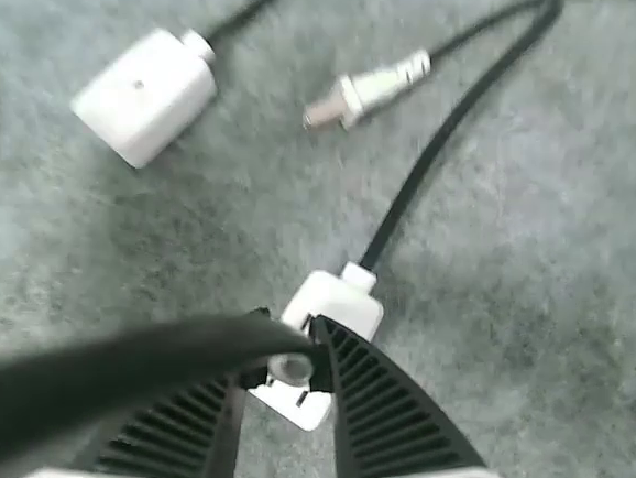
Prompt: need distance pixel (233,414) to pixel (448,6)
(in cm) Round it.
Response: 18 cm

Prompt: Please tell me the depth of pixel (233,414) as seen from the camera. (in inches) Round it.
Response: 4 in

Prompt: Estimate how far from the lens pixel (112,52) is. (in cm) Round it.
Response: 22 cm

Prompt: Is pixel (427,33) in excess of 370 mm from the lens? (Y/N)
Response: N

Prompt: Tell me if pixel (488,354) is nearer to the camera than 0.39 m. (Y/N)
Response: Y

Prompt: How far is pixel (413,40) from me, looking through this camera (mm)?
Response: 202 mm

